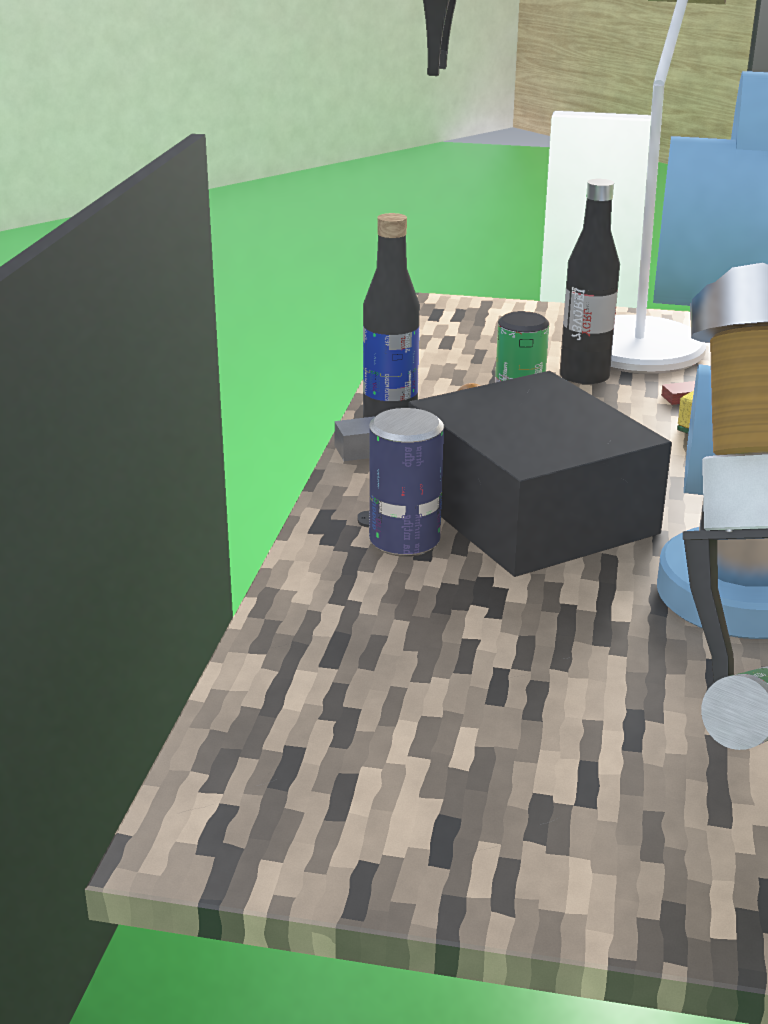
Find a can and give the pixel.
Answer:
[405,481]

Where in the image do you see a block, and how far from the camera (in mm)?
(352,438), 1371 mm

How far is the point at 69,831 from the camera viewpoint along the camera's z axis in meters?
1.575

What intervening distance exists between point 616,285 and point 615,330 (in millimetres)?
154

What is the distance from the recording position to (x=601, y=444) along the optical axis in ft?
3.927

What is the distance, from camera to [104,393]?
60.99 inches

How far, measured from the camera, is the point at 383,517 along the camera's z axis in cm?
119.4

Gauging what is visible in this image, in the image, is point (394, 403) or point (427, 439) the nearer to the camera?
point (427, 439)

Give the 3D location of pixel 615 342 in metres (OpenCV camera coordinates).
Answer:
(0.285, -0.209, 1.635)

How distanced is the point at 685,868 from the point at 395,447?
1.478ft

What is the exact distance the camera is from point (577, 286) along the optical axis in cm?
151.6

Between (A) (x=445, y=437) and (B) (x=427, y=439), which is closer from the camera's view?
(B) (x=427, y=439)

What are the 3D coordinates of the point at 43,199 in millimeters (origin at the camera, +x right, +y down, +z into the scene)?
(-1186, -1088, 4623)

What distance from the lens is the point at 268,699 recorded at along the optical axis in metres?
1.019

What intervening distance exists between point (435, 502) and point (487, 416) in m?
0.111

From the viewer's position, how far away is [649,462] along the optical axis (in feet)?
3.938

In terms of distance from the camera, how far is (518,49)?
19.216 ft

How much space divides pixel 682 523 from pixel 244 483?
5.743 ft

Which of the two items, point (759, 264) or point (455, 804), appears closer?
point (759, 264)
